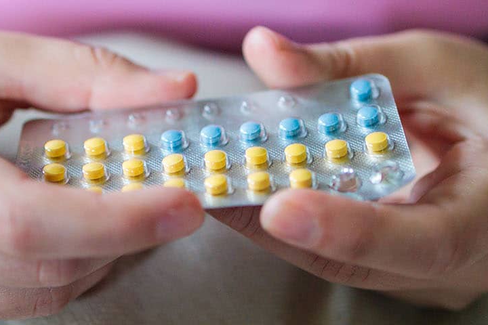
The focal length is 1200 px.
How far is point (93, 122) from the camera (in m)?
0.325
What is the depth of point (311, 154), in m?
0.304
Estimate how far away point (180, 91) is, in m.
0.320
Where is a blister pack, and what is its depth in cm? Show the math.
Pixel: (232, 144)
Endpoints: (19, 155), (404, 137)
Size in pixels = sqrt((404 - 19)^2 + (155 - 137)^2) = 385 px
Actual size ≈ 10.0 cm
Depth = focal length * actual size / size in pixels = 1200 * 10.0 / 385 = 31.2 cm
